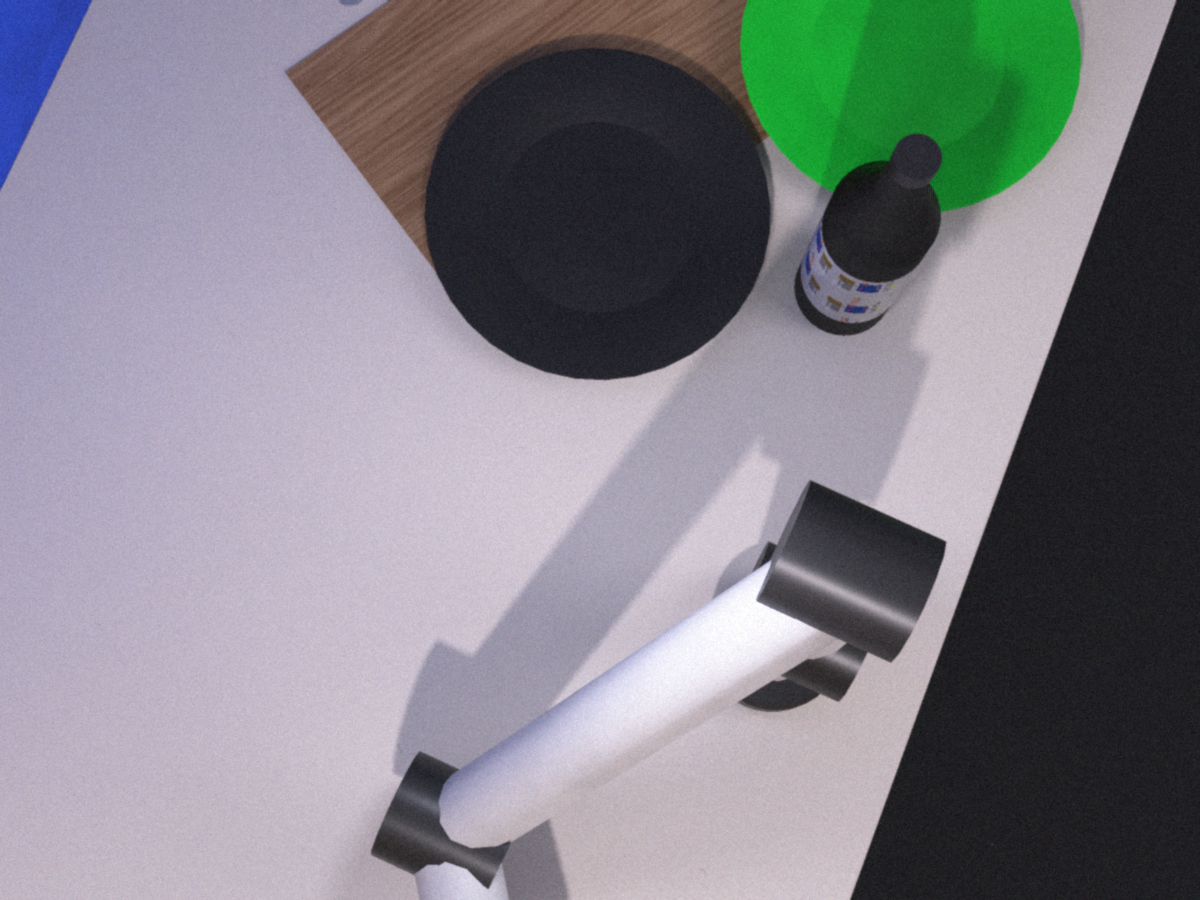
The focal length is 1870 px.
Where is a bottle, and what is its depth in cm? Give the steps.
Location: (871, 239)
Edge pixels: (829, 202), (919, 263)
Size in pixels = √((919 - 829)² + (263 - 202)²) = 109 px
Real size ≈ 7.3 cm
Distance = focal length · real size / size in pixels = 1870 · 7.3 / 109 = 125.2 cm
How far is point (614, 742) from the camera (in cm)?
115.0
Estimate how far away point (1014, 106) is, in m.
1.465
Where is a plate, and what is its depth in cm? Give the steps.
Location: (597, 214)
Edge pixels: (425, 207), (769, 220)
Size in pixels = √((769 - 425)² + (220 - 207)²) = 344 px
Real size ≈ 26.4 cm
Distance = focal length · real size / size in pixels = 1870 · 26.4 / 344 = 143.5 cm
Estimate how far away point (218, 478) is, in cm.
140.7
